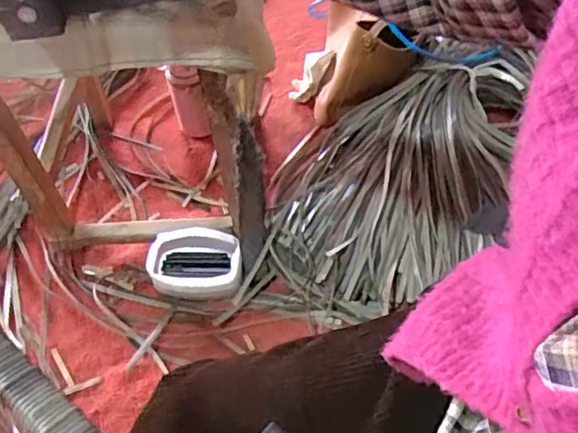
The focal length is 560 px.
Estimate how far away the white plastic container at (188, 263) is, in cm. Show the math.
Edge pixels: (145, 263), (242, 263)
Physical size: about 15.7 cm
Size in pixels = 242 - 145 = 97 px
Distance = focal length * physical size / size in pixels = 560 * 15.7 / 97 = 90.6 cm
